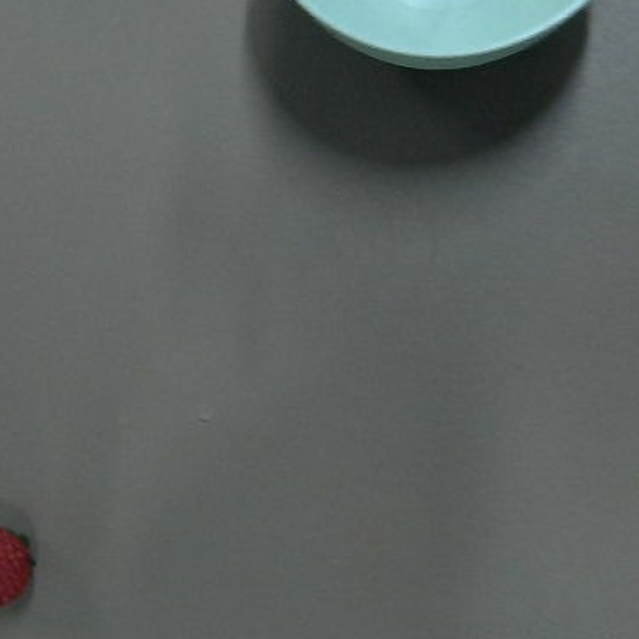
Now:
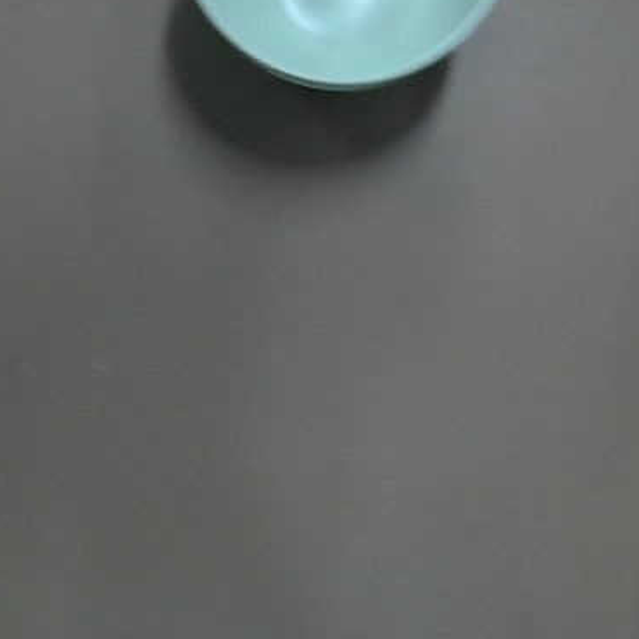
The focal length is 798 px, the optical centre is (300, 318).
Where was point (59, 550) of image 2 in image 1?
[158, 626]
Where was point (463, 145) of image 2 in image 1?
[610, 123]
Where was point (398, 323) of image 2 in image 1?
[542, 344]
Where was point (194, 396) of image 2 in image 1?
[302, 442]
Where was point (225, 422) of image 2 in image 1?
[340, 472]
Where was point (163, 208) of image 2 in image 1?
[254, 226]
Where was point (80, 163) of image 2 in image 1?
[159, 182]
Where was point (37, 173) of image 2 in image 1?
[113, 198]
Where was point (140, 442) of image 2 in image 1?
[243, 499]
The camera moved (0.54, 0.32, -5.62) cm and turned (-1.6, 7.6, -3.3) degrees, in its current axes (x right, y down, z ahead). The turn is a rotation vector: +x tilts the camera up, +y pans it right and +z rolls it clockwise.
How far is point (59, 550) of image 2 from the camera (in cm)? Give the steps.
Same point in image 1: (158, 626)
Lens distortion: small
With the camera's turn undone = (158, 626) rotated by (1.6, -7.6, 3.3) degrees = (30, 599)
Shift in y = 599 - 550 = 49 px
Pixels from centre = 599 - 318 = 281 px
Depth = (focal length * move down - pixels from centre * move ahead) / shift = (798 * 0.32 - 281 * (-5.62)) / 49 = (255.36 - (-1579.22)) / 49 = 1834.58 / 49 = 37.4 cm
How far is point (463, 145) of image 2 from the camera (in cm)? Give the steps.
Same point in image 1: (610, 123)
Lens distortion: small
With the camera's turn undone = (610, 123) rotated by (1.6, -7.6, 3.3) degrees = (506, 123)
Shift in x = 506 - 463 = 43 px
Pixels from centre = 506 - 300 = 206 px
Depth = (focal length * move right - pixels from centre * move ahead) / shift = (798 * 0.54 - 206 * (-5.62)) / 43 = (430.92 - (-1157.72)) / 43 = 1588.64 / 43 = 36.9 cm
